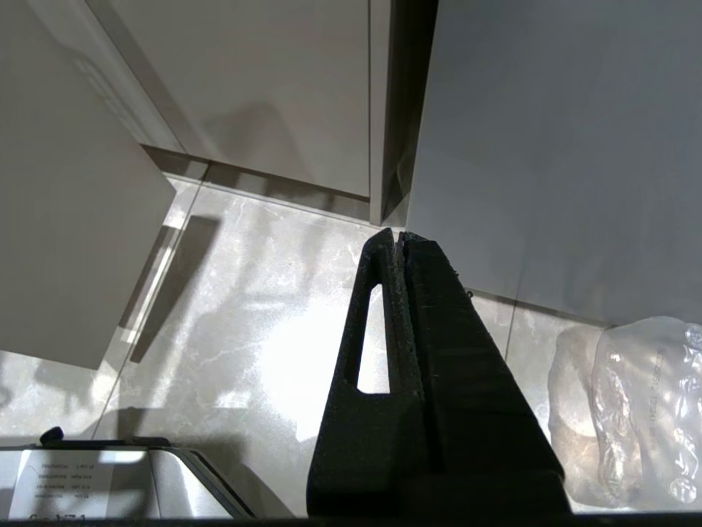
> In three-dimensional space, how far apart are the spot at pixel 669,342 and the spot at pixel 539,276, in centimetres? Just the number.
19.2
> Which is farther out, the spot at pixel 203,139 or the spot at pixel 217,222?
spot at pixel 217,222
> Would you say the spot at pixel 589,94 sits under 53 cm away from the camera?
yes
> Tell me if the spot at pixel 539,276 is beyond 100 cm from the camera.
no
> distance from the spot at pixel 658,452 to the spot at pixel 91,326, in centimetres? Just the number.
78.2
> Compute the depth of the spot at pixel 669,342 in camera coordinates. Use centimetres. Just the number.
60.4
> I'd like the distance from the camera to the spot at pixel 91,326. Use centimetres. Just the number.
65.8
